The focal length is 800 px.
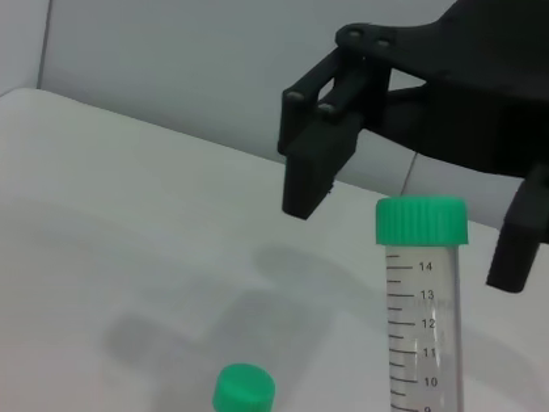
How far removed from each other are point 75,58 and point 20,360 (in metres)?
0.417

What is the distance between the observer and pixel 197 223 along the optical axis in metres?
0.617

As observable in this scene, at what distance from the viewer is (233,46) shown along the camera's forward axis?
0.745m

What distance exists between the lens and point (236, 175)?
0.719 meters

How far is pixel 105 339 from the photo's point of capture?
1.518ft

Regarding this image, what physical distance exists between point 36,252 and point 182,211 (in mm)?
140

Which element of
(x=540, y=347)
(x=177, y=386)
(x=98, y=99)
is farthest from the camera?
(x=98, y=99)

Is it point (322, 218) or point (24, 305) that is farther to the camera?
point (322, 218)

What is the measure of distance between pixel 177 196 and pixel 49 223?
0.124 metres

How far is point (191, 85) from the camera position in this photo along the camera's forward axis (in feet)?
2.515

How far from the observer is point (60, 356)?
1.436 feet

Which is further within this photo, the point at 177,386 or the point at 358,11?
the point at 358,11

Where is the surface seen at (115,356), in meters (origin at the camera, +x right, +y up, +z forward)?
(-0.089, -0.085, 0.451)

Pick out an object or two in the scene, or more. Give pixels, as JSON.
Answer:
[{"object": "tube", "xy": [423, 360]}]

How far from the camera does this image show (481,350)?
0.568 meters

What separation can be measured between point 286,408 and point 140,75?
0.419 metres

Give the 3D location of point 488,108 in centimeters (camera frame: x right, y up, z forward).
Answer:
(6.7, 3.1, 25.5)

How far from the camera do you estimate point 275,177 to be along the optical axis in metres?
0.737
